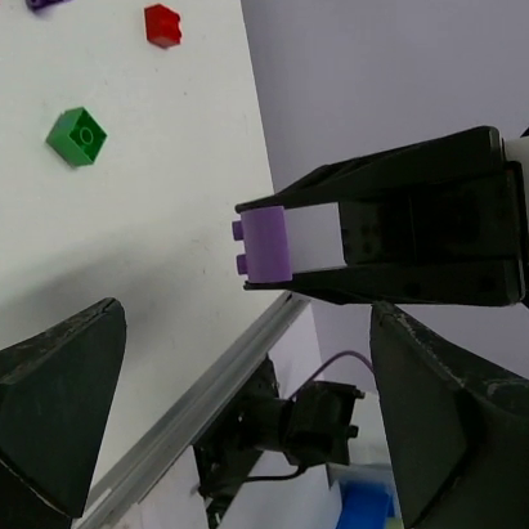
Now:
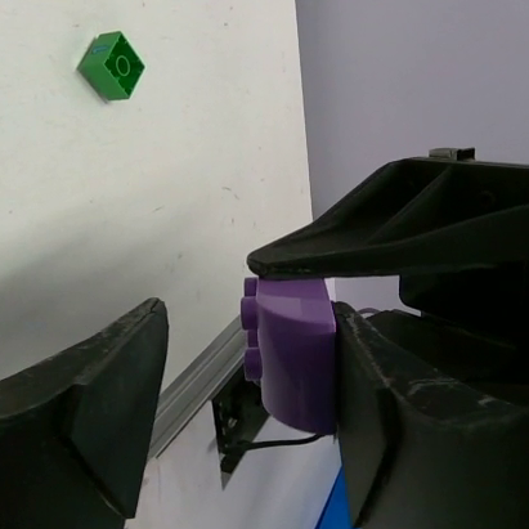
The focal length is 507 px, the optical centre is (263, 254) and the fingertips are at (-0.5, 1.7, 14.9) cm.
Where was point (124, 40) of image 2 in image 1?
[87, 114]
